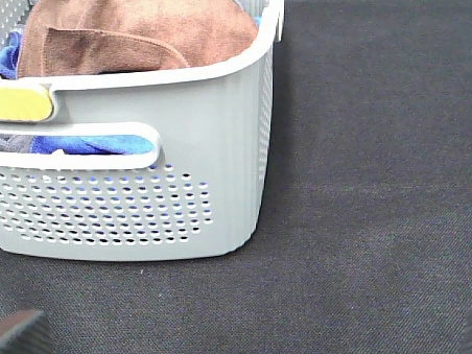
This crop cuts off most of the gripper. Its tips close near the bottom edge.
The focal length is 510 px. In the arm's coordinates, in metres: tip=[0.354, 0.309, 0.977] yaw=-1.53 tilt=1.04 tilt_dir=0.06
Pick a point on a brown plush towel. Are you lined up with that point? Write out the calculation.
Brown plush towel: at (133, 23)
Where the gripper would land if lowered straight down: below the picture
Offset right in the picture ≈ -0.110 m
Offset up in the picture ≈ 0.365 m
Picture right, in the arm's axes = (cos(yaw), sin(yaw)) = (cos(-1.53), sin(-1.53)) = (0.041, -0.999)
Picture up, in the arm's axes = (-sin(yaw), cos(yaw)) = (0.999, 0.041)
Move = offset right × picture right + offset up × picture up = -0.110 × (0.041, -0.999) + 0.365 × (0.999, 0.041) = (0.360, 0.125) m
Goal = tip + move = (0.354, 0.309) + (0.360, 0.125) = (0.714, 0.434) m
Distance to move = √(0.360² + 0.125²) = 0.381 m
Lined up (within 0.02 m)? 0.381 ≥ 0.02, so no
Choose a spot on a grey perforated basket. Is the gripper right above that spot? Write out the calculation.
Grey perforated basket: at (114, 196)
Where the gripper would land if lowered straight down: below the picture
Offset right in the picture ≈ -0.097 m
Offset up in the picture ≈ 0.173 m
Picture right, in the arm's axes = (cos(yaw), sin(yaw)) = (cos(-1.53), sin(-1.53)) = (0.041, -0.999)
Picture up, in the arm's axes = (-sin(yaw), cos(yaw)) = (0.999, 0.041)
Move = offset right × picture right + offset up × picture up = -0.097 × (0.041, -0.999) + 0.173 × (0.999, 0.041) = (0.169, 0.104) m
Goal = tip + move = (0.354, 0.309) + (0.169, 0.104) = (0.523, 0.413) m
Distance to move = √(0.169² + 0.104²) = 0.198 m
Lined up (within 0.02 m)? 0.198 ≥ 0.02, so no
